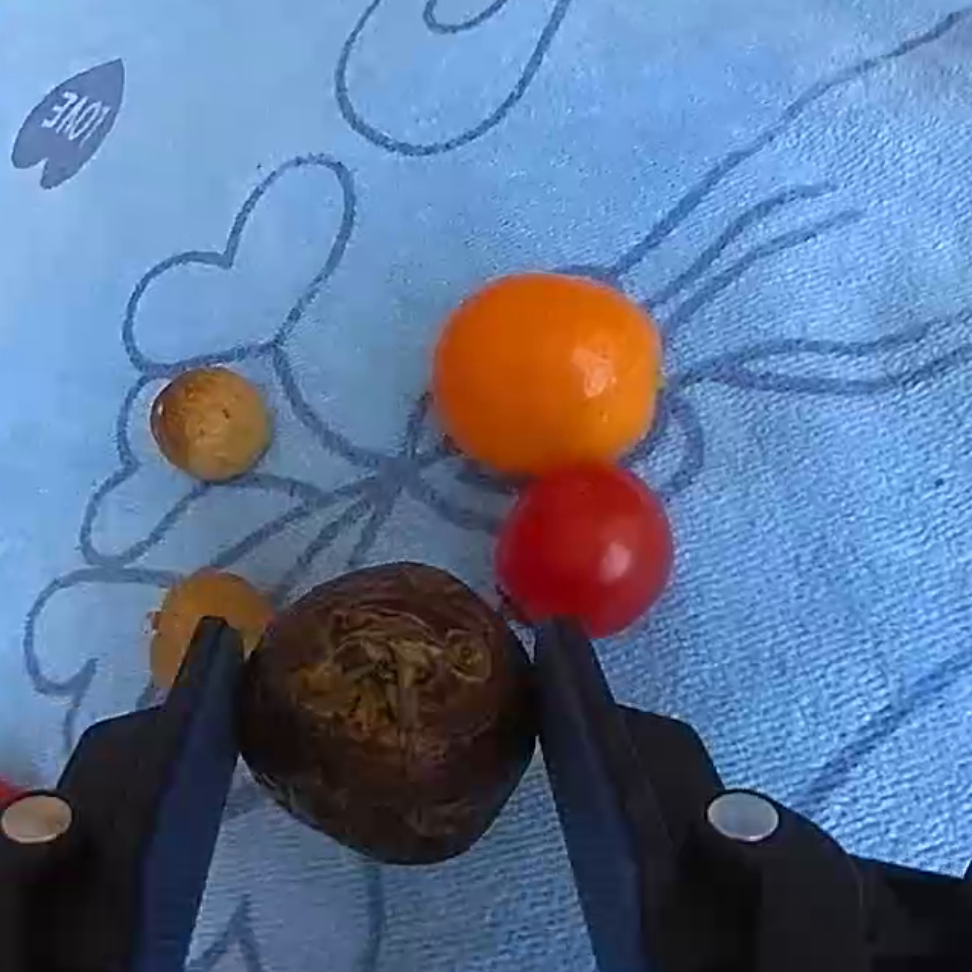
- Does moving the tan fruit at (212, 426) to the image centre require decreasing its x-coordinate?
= no
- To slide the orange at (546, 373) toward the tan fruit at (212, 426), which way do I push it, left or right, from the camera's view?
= left
